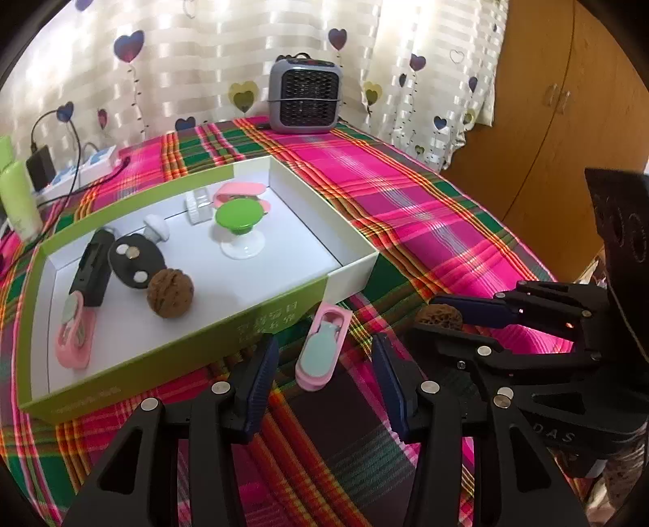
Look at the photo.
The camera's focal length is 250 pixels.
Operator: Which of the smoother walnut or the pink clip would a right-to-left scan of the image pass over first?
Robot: The pink clip.
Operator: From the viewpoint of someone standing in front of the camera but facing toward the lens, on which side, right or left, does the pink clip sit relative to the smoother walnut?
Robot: Left.
